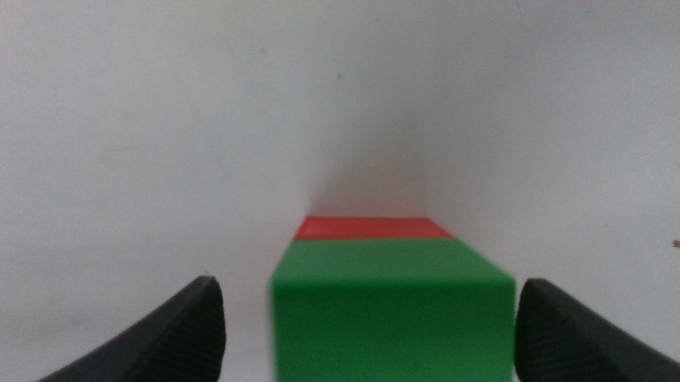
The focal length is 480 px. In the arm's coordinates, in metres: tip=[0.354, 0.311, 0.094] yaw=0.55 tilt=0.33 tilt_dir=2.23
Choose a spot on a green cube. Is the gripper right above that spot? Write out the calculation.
Green cube: pixel (393, 317)
Going straight down, the gripper lands at: (367, 317)
Gap right in the picture ~ 0.007 m
Gap up in the picture ~ 0.003 m
Picture right, in the arm's axes = (cos(yaw), sin(yaw)) = (cos(0.55), sin(0.55)) = (0.853, 0.523)
Picture up, in the arm's axes = (-sin(yaw), cos(yaw)) = (-0.523, 0.853)
Move = gap right * picture right + gap up * picture up = 0.007 * (0.853, 0.523) + 0.003 * (-0.523, 0.853) = (0.004, 0.006) m
Goal = tip + move = (0.354, 0.311) + (0.004, 0.006) = (0.358, 0.317) m
Length of the move = sqrt(0.004**2 + 0.006**2) = 0.007 m
Lined up (within 0.02 m)? 0.007 < 0.02, so yes
